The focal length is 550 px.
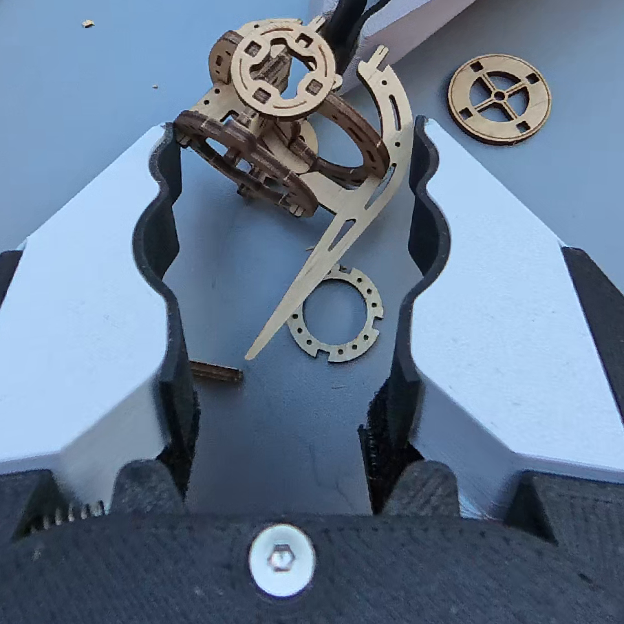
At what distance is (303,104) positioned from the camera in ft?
0.350

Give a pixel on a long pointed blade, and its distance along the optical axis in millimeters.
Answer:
[325, 265], 131 millimeters

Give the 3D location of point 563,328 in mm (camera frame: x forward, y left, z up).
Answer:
(81, -35, -1)

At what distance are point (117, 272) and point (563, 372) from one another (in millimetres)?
65

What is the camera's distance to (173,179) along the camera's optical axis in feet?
0.394

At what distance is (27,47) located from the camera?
0.171 meters

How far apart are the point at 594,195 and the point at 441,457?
0.112 m

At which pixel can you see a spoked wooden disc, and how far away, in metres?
(500, 99), 0.156 metres

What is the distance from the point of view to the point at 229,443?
6.01 inches

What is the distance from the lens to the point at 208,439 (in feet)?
0.502

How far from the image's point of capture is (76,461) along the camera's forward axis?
69 millimetres

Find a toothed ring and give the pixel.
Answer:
[336, 311]

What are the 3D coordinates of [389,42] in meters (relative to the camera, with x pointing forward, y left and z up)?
(0.137, -0.021, 0.072)

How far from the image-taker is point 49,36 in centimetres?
17.1

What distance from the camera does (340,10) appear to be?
13.2cm
